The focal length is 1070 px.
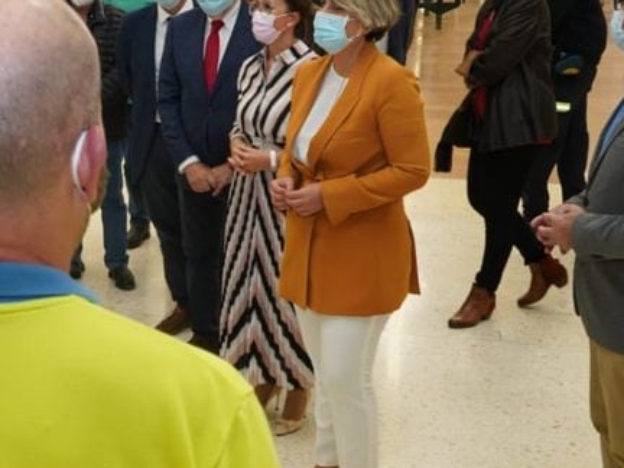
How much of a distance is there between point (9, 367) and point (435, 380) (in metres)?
3.76

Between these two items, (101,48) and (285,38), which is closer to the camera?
(285,38)

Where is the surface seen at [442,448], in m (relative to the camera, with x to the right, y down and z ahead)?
(0.46, 0.78, 4.01)

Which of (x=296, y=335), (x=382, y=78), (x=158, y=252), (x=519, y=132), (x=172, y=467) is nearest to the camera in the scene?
(x=172, y=467)

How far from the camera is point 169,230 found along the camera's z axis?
16.1 feet

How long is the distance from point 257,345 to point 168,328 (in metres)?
0.97

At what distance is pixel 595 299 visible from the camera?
3.08m

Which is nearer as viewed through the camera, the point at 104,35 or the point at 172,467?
the point at 172,467

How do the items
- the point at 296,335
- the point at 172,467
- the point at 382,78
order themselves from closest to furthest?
the point at 172,467
the point at 382,78
the point at 296,335

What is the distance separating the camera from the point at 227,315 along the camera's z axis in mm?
4001

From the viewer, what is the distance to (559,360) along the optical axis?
4860mm

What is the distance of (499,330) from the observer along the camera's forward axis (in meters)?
5.15

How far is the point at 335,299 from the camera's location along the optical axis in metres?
3.24

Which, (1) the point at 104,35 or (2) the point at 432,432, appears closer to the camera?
(2) the point at 432,432

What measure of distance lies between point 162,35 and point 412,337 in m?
1.77

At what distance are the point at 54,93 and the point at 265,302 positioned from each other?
9.67ft

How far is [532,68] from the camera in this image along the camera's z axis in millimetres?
4965

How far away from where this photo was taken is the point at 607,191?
2982mm

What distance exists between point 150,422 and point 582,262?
2.35 metres

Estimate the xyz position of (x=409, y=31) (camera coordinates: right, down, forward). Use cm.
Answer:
(65, -142, 783)

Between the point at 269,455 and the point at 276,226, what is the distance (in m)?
2.87

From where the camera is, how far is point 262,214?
3861 mm

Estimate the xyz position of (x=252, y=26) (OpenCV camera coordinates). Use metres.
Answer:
(-0.23, -0.78, 4.10)
